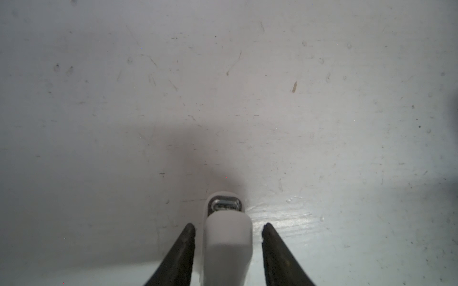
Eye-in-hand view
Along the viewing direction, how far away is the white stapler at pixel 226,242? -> 0.075m
